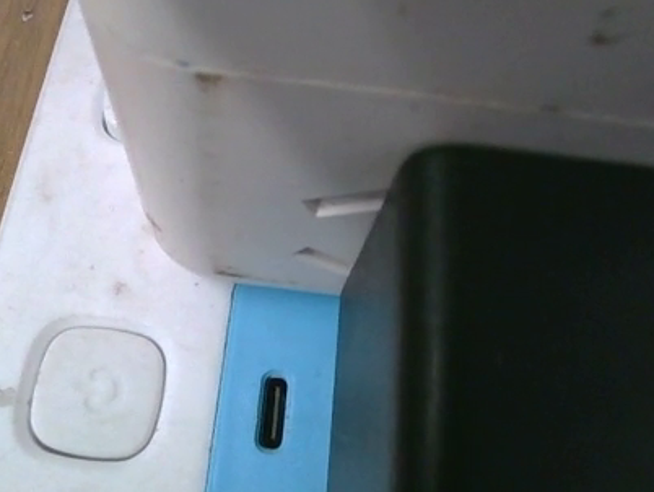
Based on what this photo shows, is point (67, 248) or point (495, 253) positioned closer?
point (495, 253)

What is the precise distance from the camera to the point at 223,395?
0.07 m

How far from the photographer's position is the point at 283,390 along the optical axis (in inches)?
2.89

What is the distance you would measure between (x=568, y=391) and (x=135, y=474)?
0.05 meters

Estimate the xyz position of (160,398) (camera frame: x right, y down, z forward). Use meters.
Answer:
(-0.019, 0.017, 0.071)

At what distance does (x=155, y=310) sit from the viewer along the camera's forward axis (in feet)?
0.25

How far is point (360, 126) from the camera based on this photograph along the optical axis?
0.05 metres

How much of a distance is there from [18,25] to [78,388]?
9.3 centimetres

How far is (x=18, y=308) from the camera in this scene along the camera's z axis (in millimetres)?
73

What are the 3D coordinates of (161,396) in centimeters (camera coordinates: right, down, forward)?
(-1.9, 1.7, 7.1)

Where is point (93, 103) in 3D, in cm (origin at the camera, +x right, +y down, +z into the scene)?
(-3.3, -2.0, 8.7)

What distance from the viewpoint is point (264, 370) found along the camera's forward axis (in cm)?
7.4

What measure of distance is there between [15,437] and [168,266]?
0.086 feet

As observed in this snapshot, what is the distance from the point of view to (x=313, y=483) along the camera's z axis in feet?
0.23

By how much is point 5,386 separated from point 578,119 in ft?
0.21

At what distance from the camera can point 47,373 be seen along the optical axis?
7.0 centimetres

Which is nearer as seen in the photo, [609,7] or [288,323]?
[609,7]

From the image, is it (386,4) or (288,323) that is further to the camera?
(288,323)

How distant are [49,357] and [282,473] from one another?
0.03 metres

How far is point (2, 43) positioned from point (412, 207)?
11.4 cm

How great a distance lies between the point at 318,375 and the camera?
74 mm
